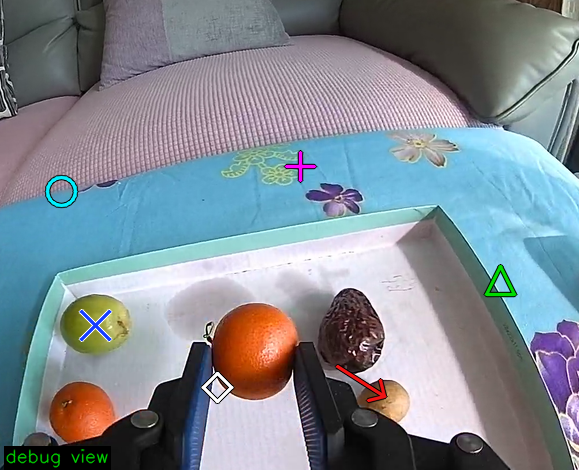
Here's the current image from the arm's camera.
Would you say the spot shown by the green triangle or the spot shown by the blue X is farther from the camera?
spot shown by the green triangle
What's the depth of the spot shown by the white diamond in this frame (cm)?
18.8
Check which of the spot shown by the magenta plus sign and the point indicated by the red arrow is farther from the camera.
spot shown by the magenta plus sign
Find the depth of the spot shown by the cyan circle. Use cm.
36.1
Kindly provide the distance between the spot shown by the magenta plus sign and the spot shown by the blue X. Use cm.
23.8
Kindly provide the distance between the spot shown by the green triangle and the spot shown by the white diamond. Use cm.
21.1
